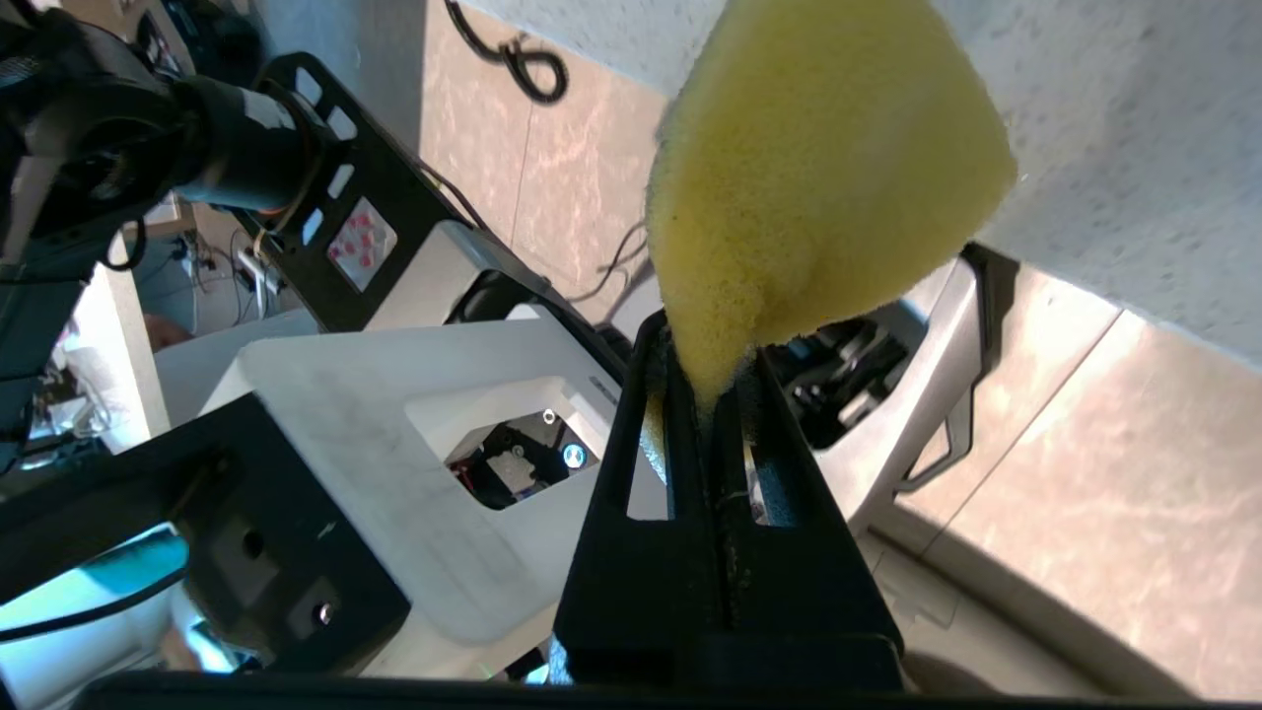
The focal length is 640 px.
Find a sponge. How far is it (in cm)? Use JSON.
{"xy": [818, 178], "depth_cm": 10.0}
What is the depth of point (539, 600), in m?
0.236
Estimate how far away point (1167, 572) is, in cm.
107.9
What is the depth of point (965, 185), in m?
0.112
